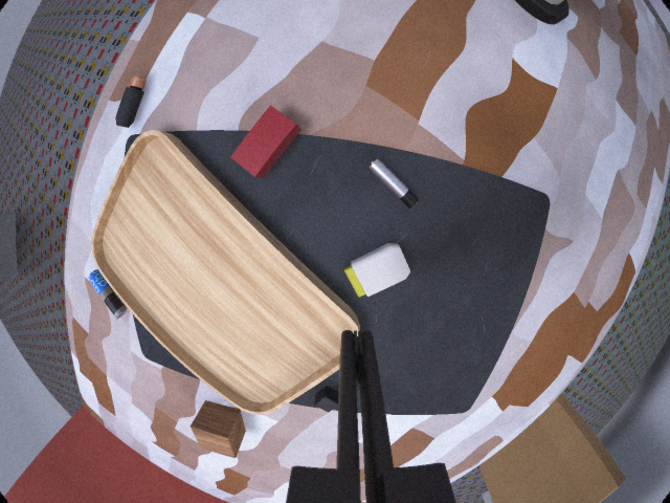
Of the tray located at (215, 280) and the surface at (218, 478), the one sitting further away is the surface at (218, 478).
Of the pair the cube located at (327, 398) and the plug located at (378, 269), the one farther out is the cube.
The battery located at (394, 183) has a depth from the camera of 17.9 cm.
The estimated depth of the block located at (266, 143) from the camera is 16.6 cm.
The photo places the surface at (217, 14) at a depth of 15.2 cm.
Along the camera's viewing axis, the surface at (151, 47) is 15.8 cm out.
